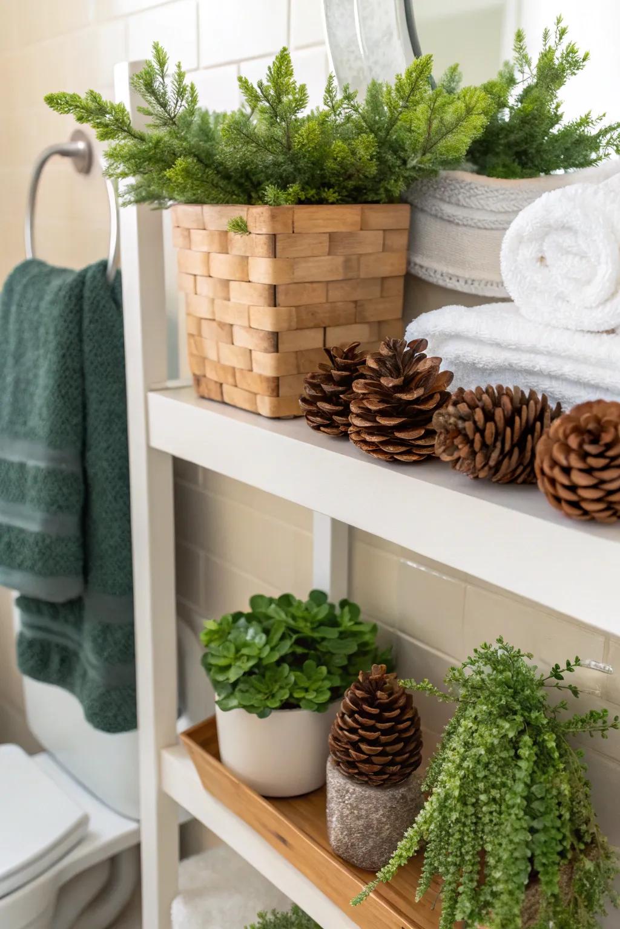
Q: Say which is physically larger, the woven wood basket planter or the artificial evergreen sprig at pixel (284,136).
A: The artificial evergreen sprig
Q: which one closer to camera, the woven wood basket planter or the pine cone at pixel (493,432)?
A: The pine cone
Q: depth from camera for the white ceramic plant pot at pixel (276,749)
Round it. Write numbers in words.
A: One hundred eleven centimetres
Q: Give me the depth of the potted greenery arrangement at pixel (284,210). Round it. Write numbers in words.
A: Ninety-three centimetres
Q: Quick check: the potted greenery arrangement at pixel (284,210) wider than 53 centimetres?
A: No
